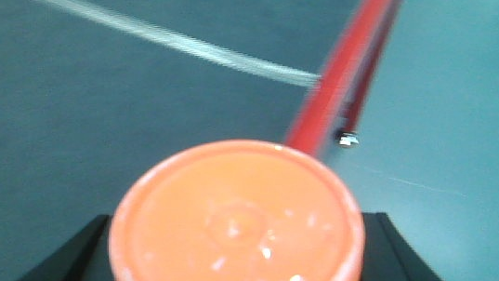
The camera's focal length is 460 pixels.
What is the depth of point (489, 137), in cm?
160.6
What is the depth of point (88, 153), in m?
0.476
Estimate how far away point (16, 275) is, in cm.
38.3
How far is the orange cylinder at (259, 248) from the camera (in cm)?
8.4
